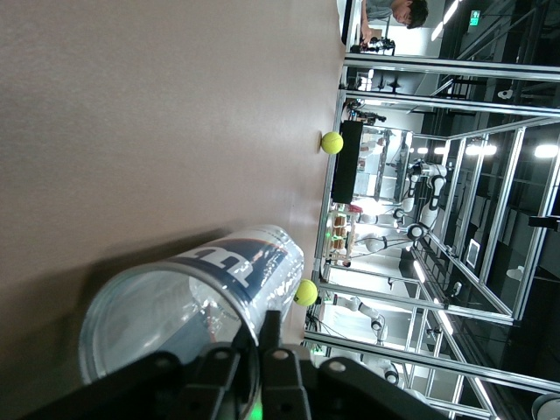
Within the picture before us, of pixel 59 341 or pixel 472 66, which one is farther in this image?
pixel 472 66

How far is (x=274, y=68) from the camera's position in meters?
0.382

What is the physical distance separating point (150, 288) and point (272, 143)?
28.4 cm

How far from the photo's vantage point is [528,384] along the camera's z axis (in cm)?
141.0

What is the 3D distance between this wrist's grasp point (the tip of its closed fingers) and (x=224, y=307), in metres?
0.060

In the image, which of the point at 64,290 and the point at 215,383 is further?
the point at 64,290

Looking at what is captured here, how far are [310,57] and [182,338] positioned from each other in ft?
1.837

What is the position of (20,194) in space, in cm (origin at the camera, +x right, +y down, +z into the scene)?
(-8.3, -0.6, 10.7)

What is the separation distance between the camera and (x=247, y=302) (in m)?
0.144

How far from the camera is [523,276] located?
1946mm

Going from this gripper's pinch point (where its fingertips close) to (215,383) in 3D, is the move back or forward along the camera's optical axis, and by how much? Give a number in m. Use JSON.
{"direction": "back", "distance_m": 0.064}

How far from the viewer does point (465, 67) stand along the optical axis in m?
1.215

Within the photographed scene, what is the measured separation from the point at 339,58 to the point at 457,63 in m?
0.440

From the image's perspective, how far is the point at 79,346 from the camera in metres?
0.141

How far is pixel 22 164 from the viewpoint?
0.106 meters

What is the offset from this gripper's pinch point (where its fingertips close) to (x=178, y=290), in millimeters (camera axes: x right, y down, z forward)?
(-51, -17, 36)

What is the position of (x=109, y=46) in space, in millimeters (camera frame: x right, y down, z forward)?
(-69, -67, 135)

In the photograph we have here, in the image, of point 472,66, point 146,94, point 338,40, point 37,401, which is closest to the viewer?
point 37,401

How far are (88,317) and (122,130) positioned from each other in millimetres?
81

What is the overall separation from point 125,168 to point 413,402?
14.5cm

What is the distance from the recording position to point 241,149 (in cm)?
31.3

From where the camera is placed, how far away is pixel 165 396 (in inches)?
4.25

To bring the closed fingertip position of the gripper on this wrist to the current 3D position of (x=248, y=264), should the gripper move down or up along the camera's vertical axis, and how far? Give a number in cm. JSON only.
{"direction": "up", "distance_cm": 3.7}

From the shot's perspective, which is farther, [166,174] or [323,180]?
[323,180]

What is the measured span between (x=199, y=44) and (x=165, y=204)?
10.0cm

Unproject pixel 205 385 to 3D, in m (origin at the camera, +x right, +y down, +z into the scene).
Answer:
(-0.022, 0.050, 0.097)

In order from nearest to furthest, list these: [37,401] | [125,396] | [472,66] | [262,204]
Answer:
[125,396] → [37,401] → [262,204] → [472,66]
